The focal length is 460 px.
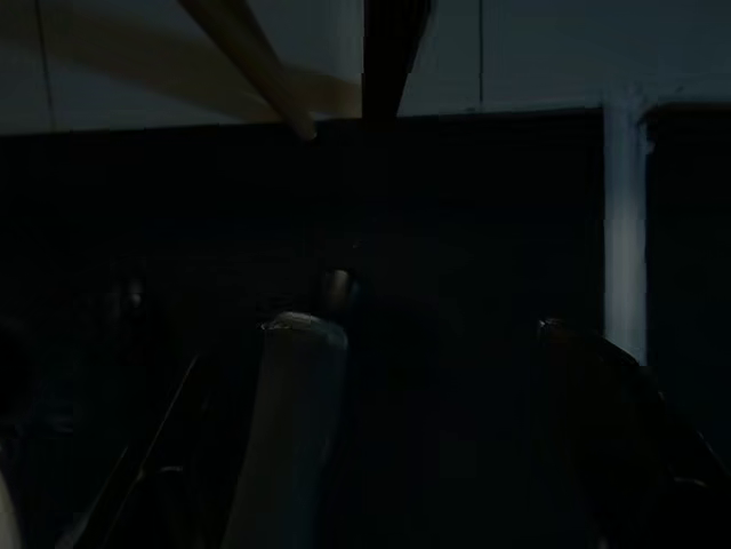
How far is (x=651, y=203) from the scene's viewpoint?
637 mm

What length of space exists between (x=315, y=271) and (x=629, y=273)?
45.2 cm

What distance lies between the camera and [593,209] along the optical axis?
0.64 m

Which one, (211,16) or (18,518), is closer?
(211,16)

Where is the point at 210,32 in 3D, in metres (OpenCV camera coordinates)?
(-0.121, -0.179, 0.354)

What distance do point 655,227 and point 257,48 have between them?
582 mm

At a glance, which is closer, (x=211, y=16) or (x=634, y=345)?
(x=211, y=16)

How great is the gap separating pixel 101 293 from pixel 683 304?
2.765 ft

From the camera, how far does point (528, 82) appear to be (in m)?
0.62

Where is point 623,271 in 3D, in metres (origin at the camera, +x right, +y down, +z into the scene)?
(0.372, 0.016, 0.645)

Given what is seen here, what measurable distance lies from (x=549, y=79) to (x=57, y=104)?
2.235 feet

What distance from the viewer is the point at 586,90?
62.4cm

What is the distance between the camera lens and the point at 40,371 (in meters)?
0.66

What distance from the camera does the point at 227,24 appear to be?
347mm

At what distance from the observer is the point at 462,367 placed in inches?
25.82

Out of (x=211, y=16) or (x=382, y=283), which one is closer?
(x=211, y=16)

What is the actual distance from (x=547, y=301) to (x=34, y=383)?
761 mm

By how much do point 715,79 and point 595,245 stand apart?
0.28 m

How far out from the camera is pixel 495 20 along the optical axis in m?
0.61

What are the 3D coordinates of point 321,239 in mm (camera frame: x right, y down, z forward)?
(-61, -30, 634)

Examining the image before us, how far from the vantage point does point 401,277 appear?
0.64 metres
